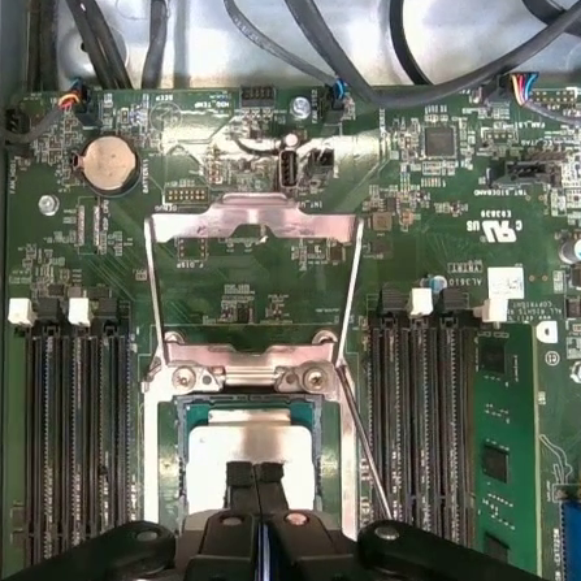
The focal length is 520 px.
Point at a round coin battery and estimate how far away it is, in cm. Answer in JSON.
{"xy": [107, 164], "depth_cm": 18.7}
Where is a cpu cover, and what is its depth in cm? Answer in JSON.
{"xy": [248, 216], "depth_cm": 18.1}
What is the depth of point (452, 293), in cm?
17.4
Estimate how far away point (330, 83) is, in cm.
18.9
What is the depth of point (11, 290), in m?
0.191
